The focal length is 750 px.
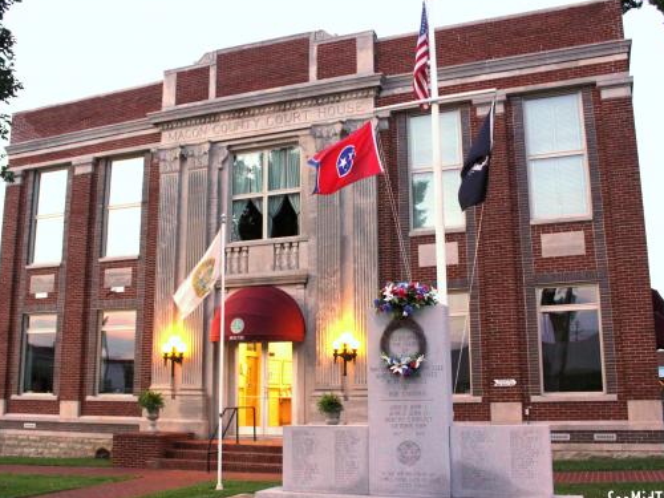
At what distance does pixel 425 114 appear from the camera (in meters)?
17.9

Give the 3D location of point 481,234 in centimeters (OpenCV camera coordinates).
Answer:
(333, -33, 1678)

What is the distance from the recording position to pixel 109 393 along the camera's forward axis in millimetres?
19586

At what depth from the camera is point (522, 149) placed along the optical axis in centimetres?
1697

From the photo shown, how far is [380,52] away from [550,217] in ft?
19.0

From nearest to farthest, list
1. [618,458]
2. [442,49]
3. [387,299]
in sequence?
[387,299] < [618,458] < [442,49]

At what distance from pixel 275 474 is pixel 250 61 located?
34.8ft

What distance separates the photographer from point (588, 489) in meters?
10.9

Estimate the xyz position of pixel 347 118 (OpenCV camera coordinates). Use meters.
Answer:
(0.37, -3.16, 18.10)

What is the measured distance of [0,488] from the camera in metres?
13.1

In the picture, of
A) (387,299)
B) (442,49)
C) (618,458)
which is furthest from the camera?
(442,49)

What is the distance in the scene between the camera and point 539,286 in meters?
16.3

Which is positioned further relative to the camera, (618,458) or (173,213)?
(173,213)

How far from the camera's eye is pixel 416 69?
40.6 ft

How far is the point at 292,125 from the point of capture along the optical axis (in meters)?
18.6

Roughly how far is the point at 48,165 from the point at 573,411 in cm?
1584

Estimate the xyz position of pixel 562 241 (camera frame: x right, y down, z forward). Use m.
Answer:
(4.99, -0.17, 16.35)

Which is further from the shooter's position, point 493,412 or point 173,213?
point 173,213

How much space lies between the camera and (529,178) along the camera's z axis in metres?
16.9

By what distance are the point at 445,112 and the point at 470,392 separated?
258 inches

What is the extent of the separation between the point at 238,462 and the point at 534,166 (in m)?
9.16

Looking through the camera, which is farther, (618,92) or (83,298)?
(83,298)

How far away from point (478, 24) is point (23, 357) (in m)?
15.2
